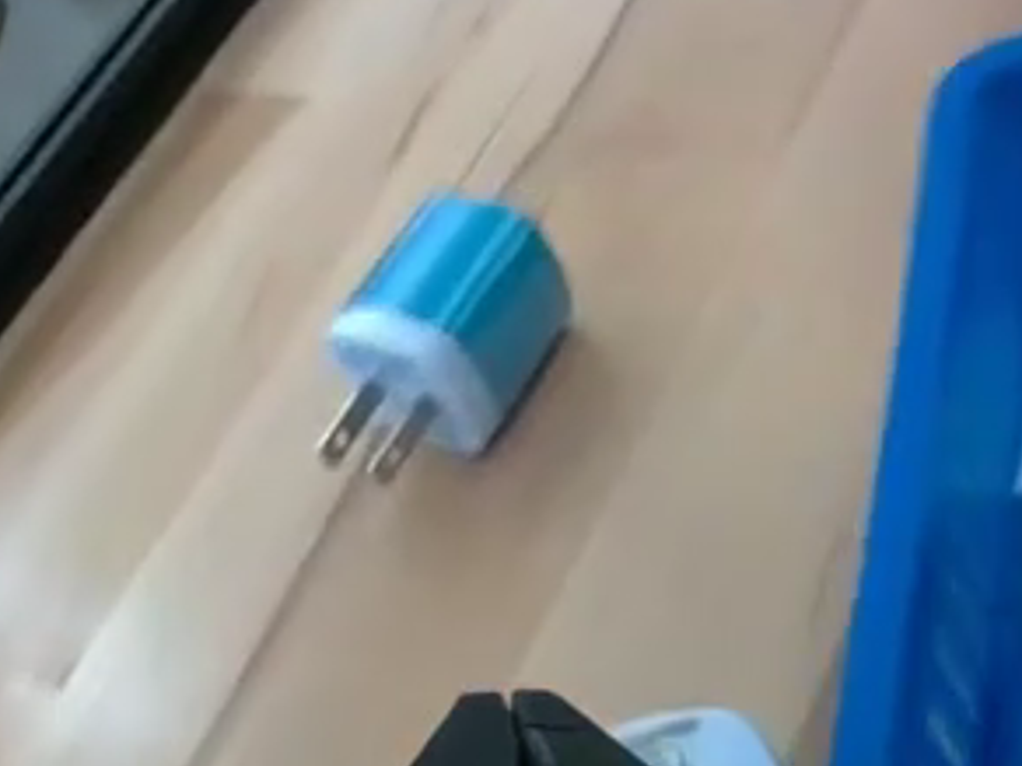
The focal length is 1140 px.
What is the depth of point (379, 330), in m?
0.190
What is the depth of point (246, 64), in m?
0.317
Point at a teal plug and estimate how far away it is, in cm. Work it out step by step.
Position in the image: (449, 316)
Opposite edges: (354, 290), (520, 400)
Size in the image = sqrt((520 - 354)^2 + (400 - 290)^2) = 199 px
Physical size ≈ 3.5 cm
Distance from the camera = focal length * physical size / size in the image = 1140 * 3.5 / 199 = 20.1 cm
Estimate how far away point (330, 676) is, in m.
0.194
